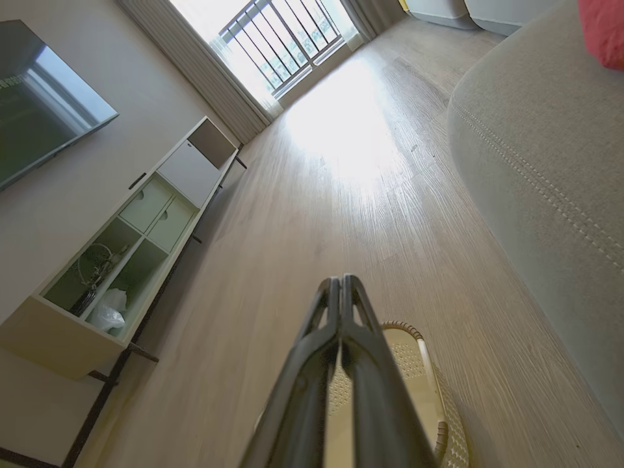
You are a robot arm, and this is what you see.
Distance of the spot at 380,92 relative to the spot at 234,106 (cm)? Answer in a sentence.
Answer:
A string stretched from the spot at 234,106 to the spot at 380,92 would measure 201.8 cm.
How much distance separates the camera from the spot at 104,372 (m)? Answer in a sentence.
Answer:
From where the picture was taken, the spot at 104,372 is about 1.483 m away.
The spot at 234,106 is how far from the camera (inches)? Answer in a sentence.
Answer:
Measured from the camera, the spot at 234,106 is 130.7 in away.
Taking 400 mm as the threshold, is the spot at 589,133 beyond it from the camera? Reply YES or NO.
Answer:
NO
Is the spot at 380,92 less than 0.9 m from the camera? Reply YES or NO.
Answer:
NO
